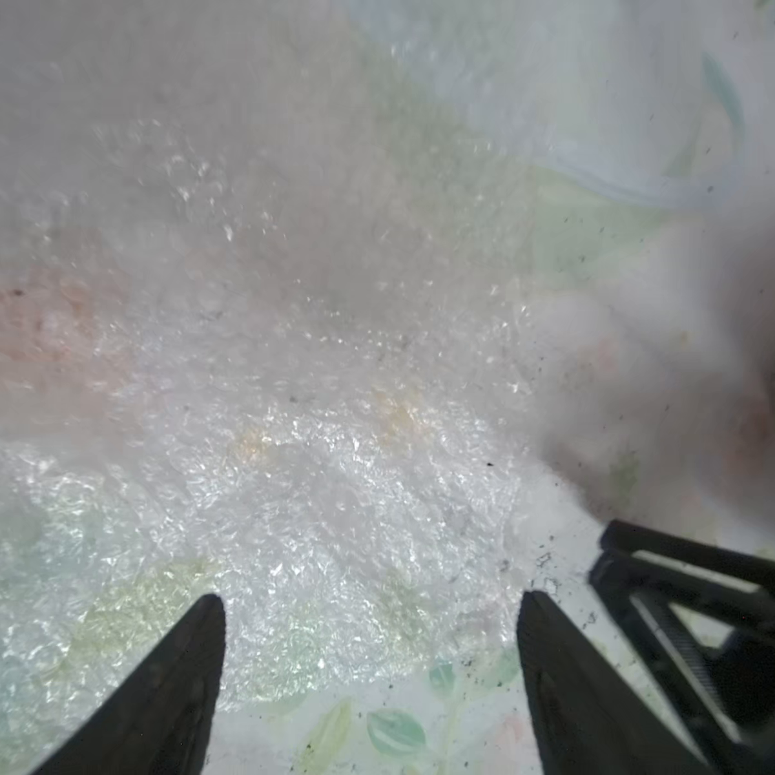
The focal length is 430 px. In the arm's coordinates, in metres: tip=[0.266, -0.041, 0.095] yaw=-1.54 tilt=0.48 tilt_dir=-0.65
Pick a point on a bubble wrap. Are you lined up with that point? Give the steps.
Bubble wrap: pixel (308, 470)
Going straight down, the gripper lands at: (316, 490)
Error right in the image ≈ -0.004 m
Error up in the image ≈ 0.008 m
Image right, in the arm's axes = (cos(yaw), sin(yaw)) = (cos(-1.54), sin(-1.54)) = (0.031, -1.000)
Image up, in the arm's axes = (-sin(yaw), cos(yaw)) = (1.000, 0.031)
Move = error right · image right + error up · image up = -0.004 · (0.031, -1.000) + 0.008 · (1.000, 0.031) = (0.008, 0.004) m
New position = tip + move = (0.266, -0.041) + (0.008, 0.004) = (0.274, -0.037) m
Distance to move = √(0.008² + 0.004²) = 0.009 m
Lined up (within 0.02 m)? 0.009 < 0.02, so yes
